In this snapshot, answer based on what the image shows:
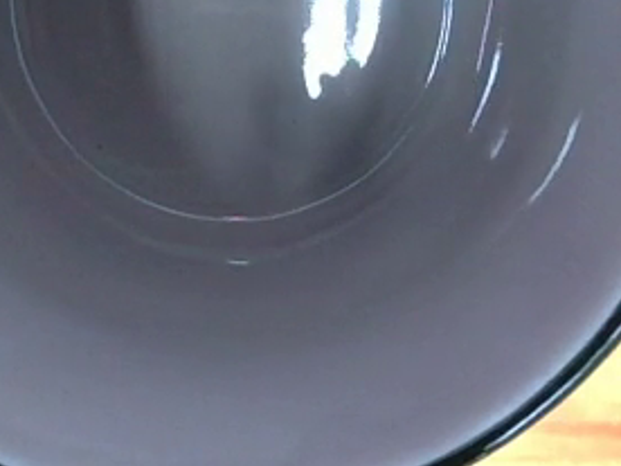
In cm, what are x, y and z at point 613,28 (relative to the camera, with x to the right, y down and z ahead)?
(2.9, -2.0, 8.8)

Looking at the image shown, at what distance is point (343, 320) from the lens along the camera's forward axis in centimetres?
9.8

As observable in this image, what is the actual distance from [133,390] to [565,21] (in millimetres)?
59

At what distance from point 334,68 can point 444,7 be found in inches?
0.68

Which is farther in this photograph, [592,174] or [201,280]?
[201,280]

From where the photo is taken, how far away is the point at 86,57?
121mm

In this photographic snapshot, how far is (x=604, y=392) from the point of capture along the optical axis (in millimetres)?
254

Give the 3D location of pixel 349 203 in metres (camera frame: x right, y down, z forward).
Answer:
(0.005, -0.004, 0.120)

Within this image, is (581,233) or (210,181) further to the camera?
(210,181)

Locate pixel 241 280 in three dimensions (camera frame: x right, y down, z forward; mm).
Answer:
(-9, 6, 111)

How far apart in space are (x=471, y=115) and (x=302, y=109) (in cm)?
2.8

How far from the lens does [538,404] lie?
0.078 m

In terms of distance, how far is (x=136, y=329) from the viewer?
0.320 feet

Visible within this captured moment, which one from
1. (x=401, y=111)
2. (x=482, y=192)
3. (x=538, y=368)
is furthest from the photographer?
(x=401, y=111)

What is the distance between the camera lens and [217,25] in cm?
12.5

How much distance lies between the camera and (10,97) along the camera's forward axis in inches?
4.38

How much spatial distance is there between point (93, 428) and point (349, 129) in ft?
0.198

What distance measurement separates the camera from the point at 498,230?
0.094 metres

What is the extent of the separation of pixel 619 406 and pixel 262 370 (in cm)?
19.1

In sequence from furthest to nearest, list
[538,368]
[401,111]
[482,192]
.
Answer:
[401,111], [482,192], [538,368]

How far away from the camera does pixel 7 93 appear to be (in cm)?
11.1

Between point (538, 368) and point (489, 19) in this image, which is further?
point (489, 19)
